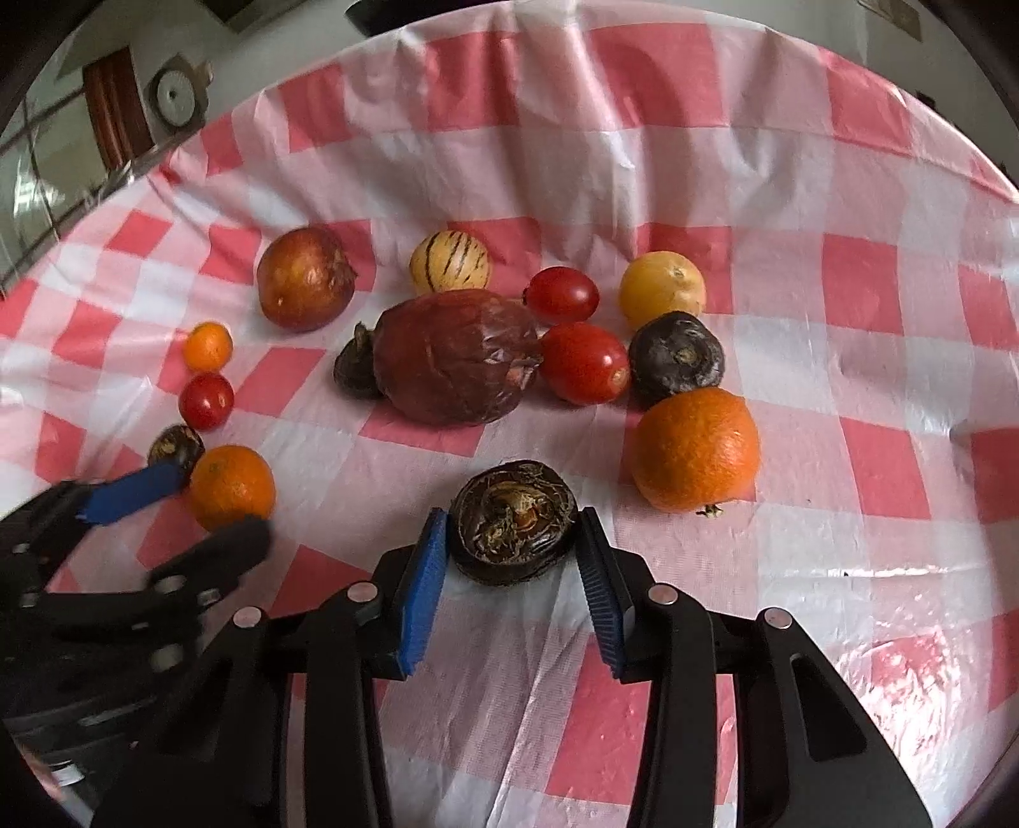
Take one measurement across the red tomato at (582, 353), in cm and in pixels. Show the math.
Physical size ≈ 3.3 cm
Edge pixels: (579, 322), (588, 405)
Apparent size = √((588 - 579)² + (405 - 322)²) = 83 px
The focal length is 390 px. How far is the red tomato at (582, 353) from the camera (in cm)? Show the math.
Depth = focal length × physical size / apparent size = 390 × 3.3 / 83 = 15.5 cm
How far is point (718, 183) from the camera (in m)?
0.148
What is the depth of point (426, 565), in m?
0.088
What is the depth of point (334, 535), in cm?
13.8
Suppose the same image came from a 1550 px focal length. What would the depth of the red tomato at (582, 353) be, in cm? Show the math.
Depth = focal length × physical size / apparent size = 1550 × 3.3 / 83 = 61.6 cm
